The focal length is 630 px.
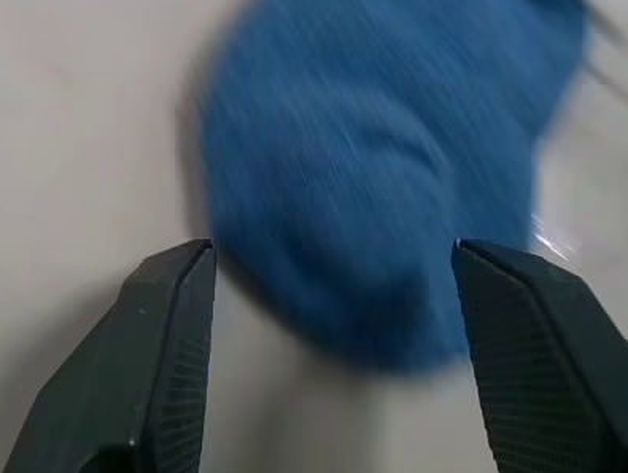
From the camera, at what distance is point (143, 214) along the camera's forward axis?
0.099 metres

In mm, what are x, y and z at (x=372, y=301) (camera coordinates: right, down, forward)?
(10, 11, 107)

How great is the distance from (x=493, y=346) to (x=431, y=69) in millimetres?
73

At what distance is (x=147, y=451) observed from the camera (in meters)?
0.061

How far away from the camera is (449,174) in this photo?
12.6 cm

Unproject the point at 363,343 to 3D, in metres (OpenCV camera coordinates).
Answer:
(0.008, 0.018, 0.108)

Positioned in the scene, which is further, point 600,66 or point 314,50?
point 600,66

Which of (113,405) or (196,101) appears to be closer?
(113,405)

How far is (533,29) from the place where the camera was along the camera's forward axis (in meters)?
0.181

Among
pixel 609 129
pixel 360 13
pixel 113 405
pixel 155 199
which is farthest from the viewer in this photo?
pixel 609 129

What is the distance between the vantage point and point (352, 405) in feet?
0.351

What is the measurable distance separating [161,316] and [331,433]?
42 millimetres

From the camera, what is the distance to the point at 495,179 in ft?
0.440

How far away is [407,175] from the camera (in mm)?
114

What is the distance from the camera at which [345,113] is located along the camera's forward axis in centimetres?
11.8

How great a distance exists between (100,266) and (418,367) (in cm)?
5.7

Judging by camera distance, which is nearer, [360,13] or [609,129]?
[360,13]

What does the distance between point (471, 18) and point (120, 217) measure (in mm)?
110

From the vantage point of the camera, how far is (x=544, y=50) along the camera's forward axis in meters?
0.180

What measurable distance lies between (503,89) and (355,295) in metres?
0.077

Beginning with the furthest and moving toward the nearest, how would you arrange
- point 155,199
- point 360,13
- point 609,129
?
point 609,129, point 360,13, point 155,199

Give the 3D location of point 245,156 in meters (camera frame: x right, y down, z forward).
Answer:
(-0.012, -0.014, 0.110)

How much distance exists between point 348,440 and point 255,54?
0.072 meters
